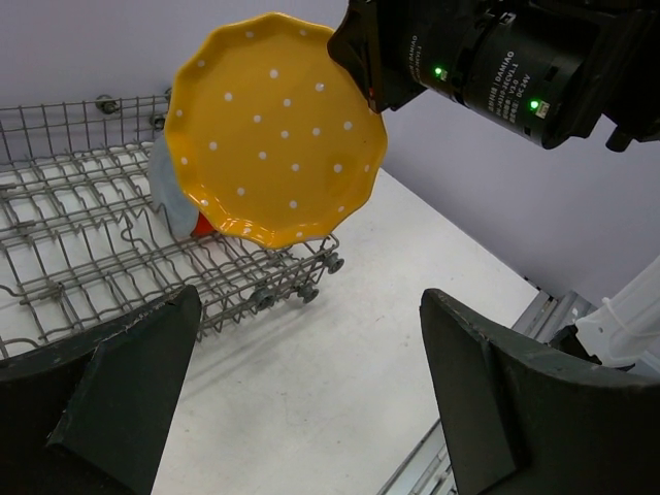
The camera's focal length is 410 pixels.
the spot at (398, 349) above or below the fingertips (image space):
below
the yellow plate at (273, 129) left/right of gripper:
left
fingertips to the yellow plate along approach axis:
23 cm
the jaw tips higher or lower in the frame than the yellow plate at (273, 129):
lower
